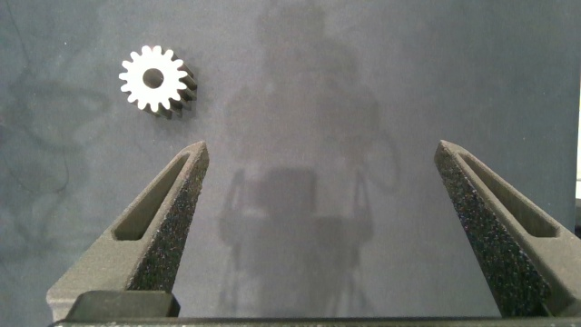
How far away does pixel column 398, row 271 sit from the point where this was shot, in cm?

about 26.3 cm

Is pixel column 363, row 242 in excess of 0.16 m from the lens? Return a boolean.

true

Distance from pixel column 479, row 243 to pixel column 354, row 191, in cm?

about 16.9 cm

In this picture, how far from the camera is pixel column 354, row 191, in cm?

about 26.3 cm

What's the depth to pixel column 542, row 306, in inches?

about 2.7 in

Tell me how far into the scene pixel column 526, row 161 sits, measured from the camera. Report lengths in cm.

about 27.4 cm

